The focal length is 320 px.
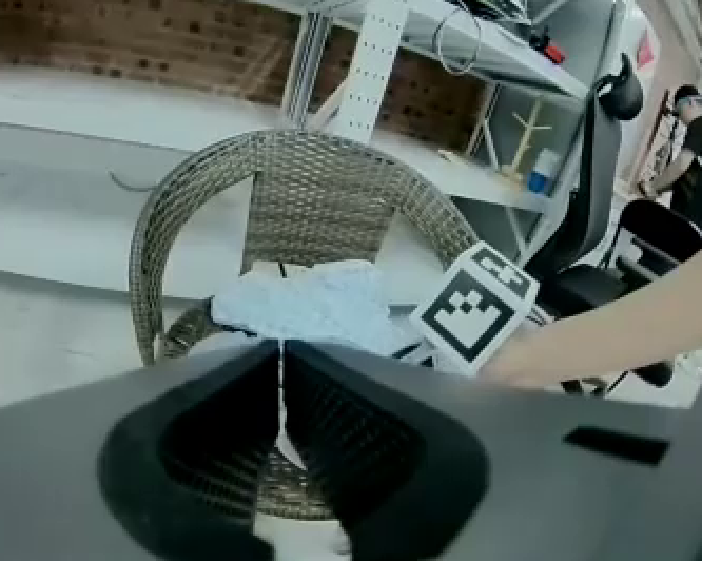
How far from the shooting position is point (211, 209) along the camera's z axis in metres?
1.103

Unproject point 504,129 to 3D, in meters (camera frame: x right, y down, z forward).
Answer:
(0.791, -0.686, 1.428)

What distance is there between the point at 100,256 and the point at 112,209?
25.8 cm

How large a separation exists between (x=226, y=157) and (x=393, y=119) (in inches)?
45.43

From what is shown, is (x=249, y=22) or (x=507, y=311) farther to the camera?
(x=249, y=22)

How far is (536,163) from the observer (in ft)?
3.689

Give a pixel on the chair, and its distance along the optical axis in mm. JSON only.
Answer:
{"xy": [296, 201], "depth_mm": 573}

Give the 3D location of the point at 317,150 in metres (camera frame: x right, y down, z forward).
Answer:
(-0.057, -0.238, 0.553)

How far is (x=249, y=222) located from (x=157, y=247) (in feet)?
0.667

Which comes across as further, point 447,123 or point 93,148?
point 447,123

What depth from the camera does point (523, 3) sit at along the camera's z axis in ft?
3.692

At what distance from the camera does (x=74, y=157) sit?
0.905 m

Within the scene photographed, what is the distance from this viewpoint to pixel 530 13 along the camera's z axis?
44.28 inches

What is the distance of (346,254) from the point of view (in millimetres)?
634

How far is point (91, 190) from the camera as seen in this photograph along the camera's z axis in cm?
88.8

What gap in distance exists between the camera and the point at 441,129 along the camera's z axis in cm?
152.9

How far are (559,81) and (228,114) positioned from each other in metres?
1.044

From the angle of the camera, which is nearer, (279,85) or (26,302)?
(26,302)
